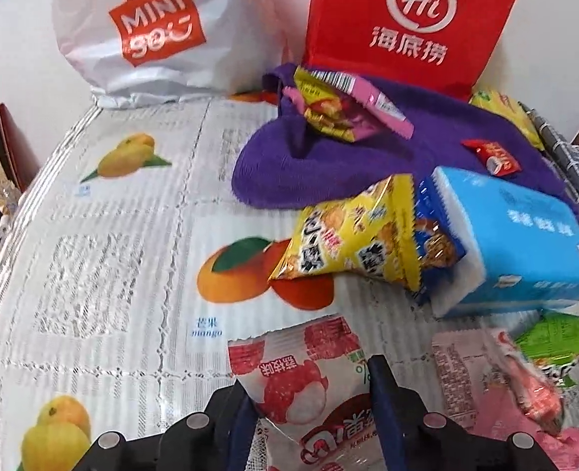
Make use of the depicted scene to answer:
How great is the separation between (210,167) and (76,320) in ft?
0.505

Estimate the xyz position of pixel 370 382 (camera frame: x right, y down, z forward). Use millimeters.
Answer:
(27, 49, 92)

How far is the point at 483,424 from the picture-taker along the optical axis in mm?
104

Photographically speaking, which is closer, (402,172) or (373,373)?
(373,373)

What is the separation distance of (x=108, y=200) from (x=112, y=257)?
60mm

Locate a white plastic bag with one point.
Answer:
(146, 24)

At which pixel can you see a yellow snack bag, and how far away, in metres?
(355, 242), 0.153 metres

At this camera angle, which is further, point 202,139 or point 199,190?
point 202,139

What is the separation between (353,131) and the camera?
0.863 ft

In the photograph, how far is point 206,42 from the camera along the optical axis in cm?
26.4

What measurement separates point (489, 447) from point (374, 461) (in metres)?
0.082

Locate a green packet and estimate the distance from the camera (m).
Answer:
[563, 343], 0.120 m

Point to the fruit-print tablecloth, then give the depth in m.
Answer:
(121, 258), 0.181 m

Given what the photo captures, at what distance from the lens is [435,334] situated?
0.156 meters

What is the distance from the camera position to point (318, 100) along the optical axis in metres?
0.238

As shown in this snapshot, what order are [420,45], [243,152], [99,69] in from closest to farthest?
[243,152]
[99,69]
[420,45]

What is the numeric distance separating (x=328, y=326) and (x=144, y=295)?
118 millimetres

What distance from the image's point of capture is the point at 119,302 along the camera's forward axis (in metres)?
0.161

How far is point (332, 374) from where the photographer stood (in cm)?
9.1

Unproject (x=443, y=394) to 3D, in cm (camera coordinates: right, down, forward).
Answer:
(8.8, 8.8, 14.0)

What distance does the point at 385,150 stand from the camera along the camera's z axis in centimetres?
28.1
